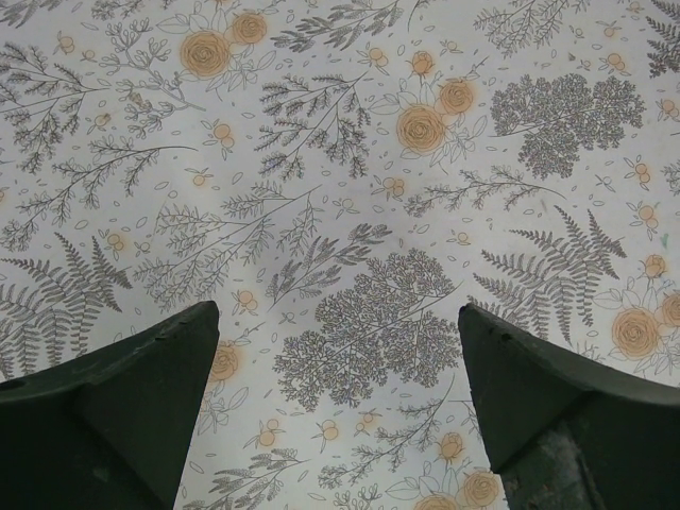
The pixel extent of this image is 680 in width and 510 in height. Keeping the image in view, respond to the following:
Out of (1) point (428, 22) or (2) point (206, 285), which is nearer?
(2) point (206, 285)

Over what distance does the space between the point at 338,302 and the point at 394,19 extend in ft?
0.773

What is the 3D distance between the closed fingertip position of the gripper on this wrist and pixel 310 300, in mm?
170

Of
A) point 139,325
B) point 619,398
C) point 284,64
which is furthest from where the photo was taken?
point 284,64

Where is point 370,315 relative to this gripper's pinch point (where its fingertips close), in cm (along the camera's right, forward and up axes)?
(2.4, 17.0, -2.4)

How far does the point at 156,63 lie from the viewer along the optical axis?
32.5 cm

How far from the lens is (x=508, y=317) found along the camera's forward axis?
325 mm

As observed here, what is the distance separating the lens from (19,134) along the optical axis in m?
0.316

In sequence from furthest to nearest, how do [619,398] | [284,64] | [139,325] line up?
[284,64] → [139,325] → [619,398]

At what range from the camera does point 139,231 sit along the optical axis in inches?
12.40

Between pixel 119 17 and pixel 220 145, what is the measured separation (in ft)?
0.434

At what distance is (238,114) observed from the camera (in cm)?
32.6

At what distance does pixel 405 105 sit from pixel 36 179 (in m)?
0.293

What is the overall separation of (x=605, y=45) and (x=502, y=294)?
0.759 feet

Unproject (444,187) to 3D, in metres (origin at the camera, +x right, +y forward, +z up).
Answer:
(0.082, 0.330, 0.057)

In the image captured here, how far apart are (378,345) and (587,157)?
0.230 metres

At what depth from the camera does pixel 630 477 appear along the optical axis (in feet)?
0.205

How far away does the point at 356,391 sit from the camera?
314 millimetres

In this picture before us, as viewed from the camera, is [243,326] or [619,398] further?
[243,326]

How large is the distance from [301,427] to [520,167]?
268mm

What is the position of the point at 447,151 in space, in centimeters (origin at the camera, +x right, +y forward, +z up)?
(8.5, 33.2, 8.6)

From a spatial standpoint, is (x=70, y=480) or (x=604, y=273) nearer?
(x=70, y=480)

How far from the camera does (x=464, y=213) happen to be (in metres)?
0.329

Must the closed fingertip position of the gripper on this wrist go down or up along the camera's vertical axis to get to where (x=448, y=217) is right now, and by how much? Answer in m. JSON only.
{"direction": "up", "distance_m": 0.052}

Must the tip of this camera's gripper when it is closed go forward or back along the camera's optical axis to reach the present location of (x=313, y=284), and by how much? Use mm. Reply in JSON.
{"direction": "forward", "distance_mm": 170}

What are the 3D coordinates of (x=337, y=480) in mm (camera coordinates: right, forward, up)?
(-3, 309, -166)

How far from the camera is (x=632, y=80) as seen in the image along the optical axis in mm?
346
